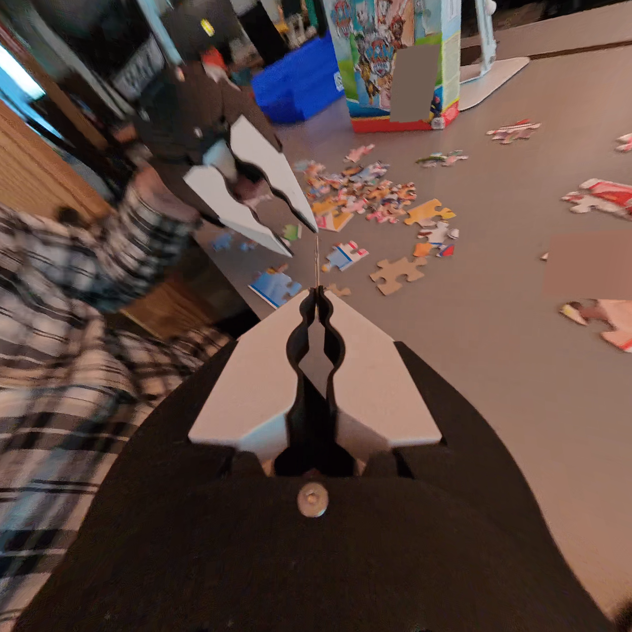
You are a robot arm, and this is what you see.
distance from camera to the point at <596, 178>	23.3 centimetres.
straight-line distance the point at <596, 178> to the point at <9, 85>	637.7 centimetres.
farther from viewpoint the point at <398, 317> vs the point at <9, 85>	The point at <9, 85>.
